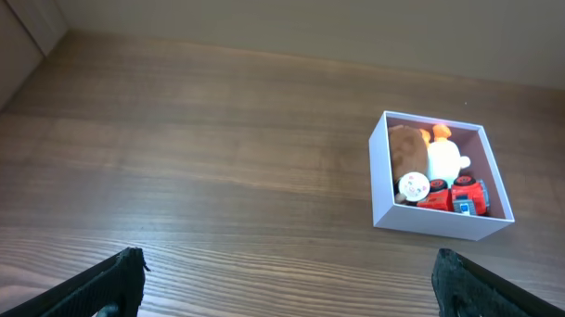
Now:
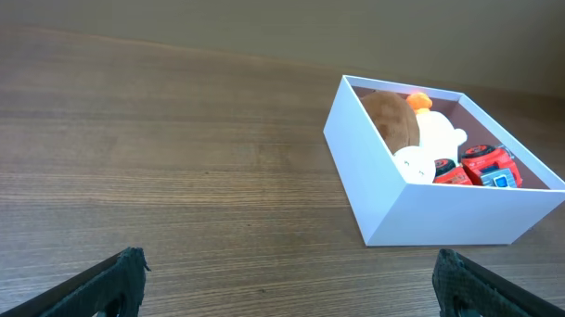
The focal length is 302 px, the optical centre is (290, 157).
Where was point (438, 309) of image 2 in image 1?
[405, 268]
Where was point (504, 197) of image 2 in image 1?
[460, 218]
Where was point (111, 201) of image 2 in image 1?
[240, 183]
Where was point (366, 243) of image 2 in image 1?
[374, 225]
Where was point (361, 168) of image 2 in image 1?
[380, 181]
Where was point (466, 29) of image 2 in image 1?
[533, 39]
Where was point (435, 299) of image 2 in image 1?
[405, 263]
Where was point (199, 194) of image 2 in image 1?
[284, 183]
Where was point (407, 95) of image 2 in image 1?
[433, 125]
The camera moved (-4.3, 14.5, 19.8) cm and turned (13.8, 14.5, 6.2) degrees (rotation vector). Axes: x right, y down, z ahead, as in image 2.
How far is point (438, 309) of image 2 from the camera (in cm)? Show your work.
Match in image 1: (405, 268)
Lens distortion: small
With the camera's turn undone = (405, 268) rotated by (-13.8, -14.5, -6.2) degrees = (347, 338)
Parallax in x = 347 - 438 = -91 px
Pixels from centre = 347 - 290 = 57 px
Depth = (focal length * move right - pixels from centre * move ahead) / parallax = (302 * (-4.3) - 57 * 19.8) / (-91) = (-1298.6 - 1128.6) / (-91) = -2427.2 / (-91) = 26.7 cm
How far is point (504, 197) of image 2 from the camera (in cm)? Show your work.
Match in image 1: (460, 218)
Lens distortion: small
With the camera's turn undone = (460, 218) rotated by (-13.8, -14.5, -6.2) degrees = (387, 273)
Parallax in x = 387 - 504 = -117 px
Pixels from centre = 387 - 290 = 97 px
Depth = (focal length * move right - pixels from centre * move ahead) / parallax = (302 * (-4.3) - 97 * 19.8) / (-117) = (-1298.6 - 1920.6) / (-117) = -3219.2 / (-117) = 27.5 cm
